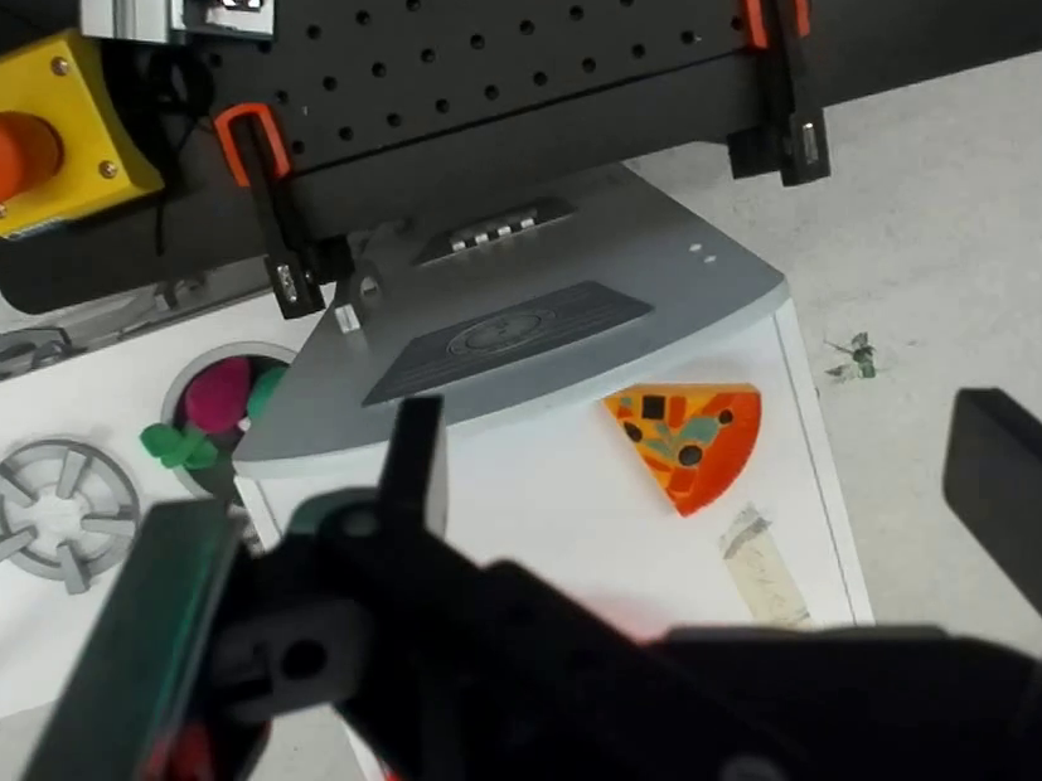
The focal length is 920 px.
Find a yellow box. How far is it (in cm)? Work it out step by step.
Pixel: (96, 145)
Edge pixels: (1, 57), (65, 222)
Apparent size = √((65 - 1)² + (222 - 57)²) = 177 px
Physical size ≈ 7.8 cm
Depth = focal length × physical size / apparent size = 920 × 7.8 / 177 = 40.5 cm
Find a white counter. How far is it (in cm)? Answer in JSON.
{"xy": [536, 498], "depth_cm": 41.9}
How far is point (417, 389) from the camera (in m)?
0.402
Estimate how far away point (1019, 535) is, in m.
0.138
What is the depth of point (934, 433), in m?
1.296
